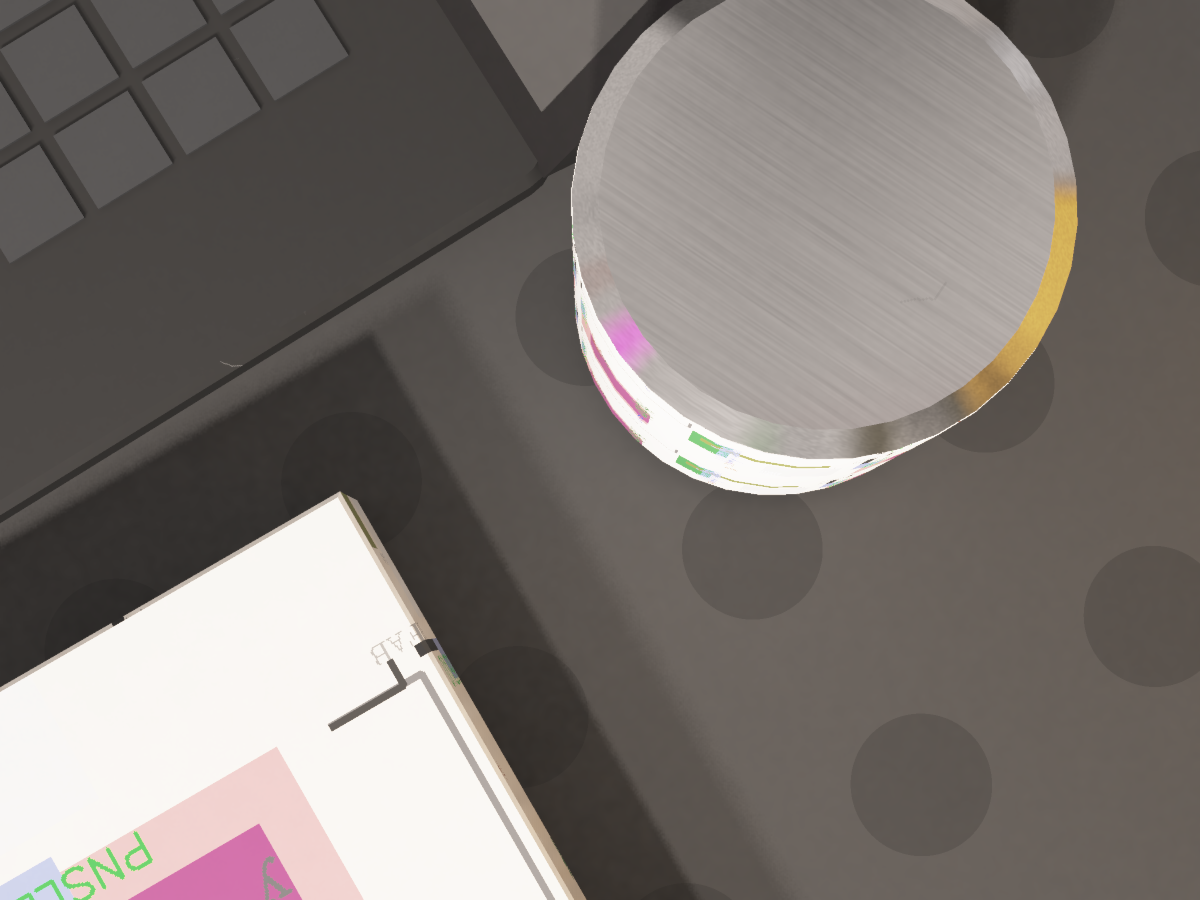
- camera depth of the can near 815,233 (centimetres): 36
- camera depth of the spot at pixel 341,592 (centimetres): 43
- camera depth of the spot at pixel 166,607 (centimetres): 43
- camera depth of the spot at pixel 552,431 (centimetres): 46
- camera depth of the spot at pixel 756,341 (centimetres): 36
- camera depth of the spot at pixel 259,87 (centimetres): 46
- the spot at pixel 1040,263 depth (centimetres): 36
